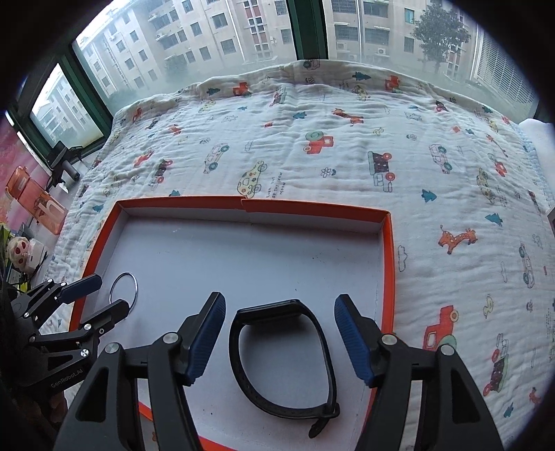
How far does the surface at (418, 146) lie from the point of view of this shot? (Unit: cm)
20.4 cm

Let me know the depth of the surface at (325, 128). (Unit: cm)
24.0 cm

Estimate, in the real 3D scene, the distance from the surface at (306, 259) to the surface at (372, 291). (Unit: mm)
57 mm

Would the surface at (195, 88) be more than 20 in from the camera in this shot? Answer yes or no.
No

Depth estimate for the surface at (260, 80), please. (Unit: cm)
30.7 cm

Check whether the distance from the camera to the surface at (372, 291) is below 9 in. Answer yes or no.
Yes

